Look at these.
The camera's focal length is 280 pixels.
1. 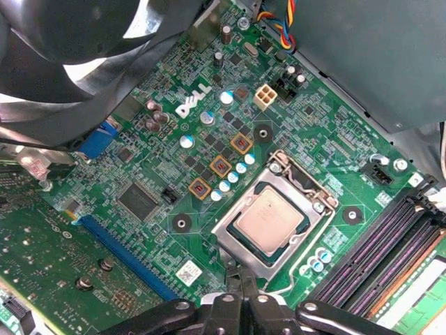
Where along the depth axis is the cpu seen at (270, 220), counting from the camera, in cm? 16.6 cm
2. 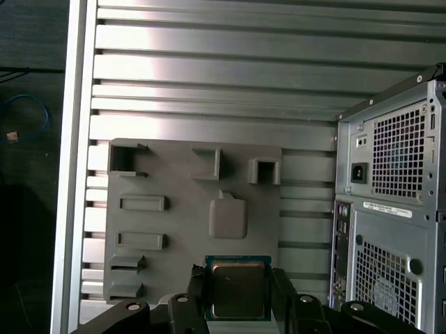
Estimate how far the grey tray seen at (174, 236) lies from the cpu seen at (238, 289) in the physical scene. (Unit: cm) 21.1 cm
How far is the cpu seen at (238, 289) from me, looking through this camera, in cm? 15.0 cm
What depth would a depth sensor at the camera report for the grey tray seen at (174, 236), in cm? 34.8 cm
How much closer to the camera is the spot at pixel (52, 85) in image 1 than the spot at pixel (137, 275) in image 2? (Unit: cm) 25.0 cm
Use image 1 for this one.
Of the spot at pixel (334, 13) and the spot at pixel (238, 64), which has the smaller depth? the spot at pixel (334, 13)
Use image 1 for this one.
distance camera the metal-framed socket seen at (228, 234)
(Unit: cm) 16.5 cm
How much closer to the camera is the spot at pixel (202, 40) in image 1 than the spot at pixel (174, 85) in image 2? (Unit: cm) 19.0 cm
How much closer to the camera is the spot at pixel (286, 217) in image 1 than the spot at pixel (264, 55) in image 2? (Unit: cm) 19.3 cm
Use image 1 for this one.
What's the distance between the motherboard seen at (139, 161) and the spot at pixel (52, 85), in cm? 8.1 cm
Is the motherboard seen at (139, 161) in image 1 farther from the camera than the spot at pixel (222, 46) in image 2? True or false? false
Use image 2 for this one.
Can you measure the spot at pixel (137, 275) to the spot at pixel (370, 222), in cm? 27.6 cm
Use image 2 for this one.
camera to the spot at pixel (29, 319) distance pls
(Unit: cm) 120.6 cm
